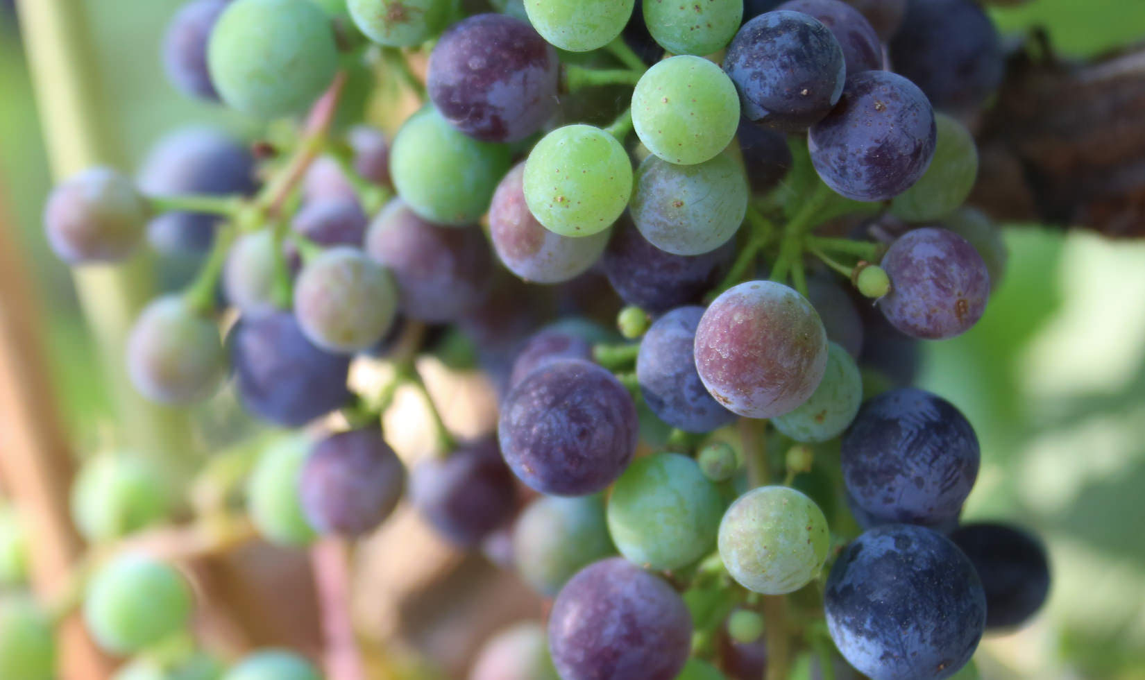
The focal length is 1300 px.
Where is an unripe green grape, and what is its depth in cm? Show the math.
Location: (577, 180)
Endpoints: (556, 232), (599, 128)
Span in the image = sqrt((599 - 556)^2 + (232 - 128)^2) = 113 px
Real span: about 1.1 cm
Distance from the camera = focal length * real span / span in the image = 1300 * 1.1 / 113 = 12.7 cm
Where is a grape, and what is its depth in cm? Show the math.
Location: (910, 457)
Endpoints: (851, 426), (969, 489)
Span in the image = sqrt((969 - 851)^2 + (489 - 426)^2) = 134 px
Real span: about 1.4 cm
Distance from the camera = focal length * real span / span in the image = 1300 * 1.4 / 134 = 13.6 cm
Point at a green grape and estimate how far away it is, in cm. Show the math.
Location: (690, 202)
Endpoints: (632, 211), (747, 195)
Span in the image = sqrt((747 - 632)^2 + (211 - 195)^2) = 116 px
Real span: about 1.1 cm
Distance from the camera = focal length * real span / span in the image = 1300 * 1.1 / 116 = 12.3 cm
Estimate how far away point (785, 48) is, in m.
0.12
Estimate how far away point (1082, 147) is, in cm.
17.8
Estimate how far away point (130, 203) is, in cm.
17.1
